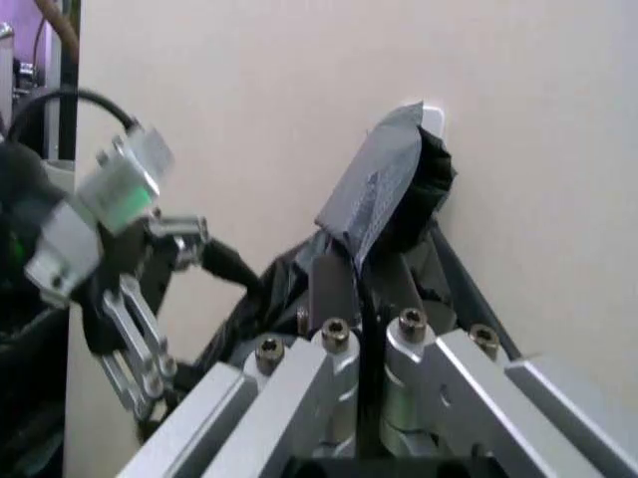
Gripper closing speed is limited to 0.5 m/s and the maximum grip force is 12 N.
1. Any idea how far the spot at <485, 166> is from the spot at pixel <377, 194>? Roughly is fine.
0.28 m.
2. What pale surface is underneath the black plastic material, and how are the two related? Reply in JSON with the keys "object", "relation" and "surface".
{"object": "black plastic material", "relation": "on", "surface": "beige tabletop"}
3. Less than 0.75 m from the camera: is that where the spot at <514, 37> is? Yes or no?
Yes.
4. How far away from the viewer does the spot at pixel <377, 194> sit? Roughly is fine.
0.11 m.
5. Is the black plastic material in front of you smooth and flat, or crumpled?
The black plastic material is crumpled.
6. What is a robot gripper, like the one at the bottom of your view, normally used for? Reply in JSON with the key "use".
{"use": "grasping and holding objects"}
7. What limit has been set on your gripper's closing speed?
0.5 m/s
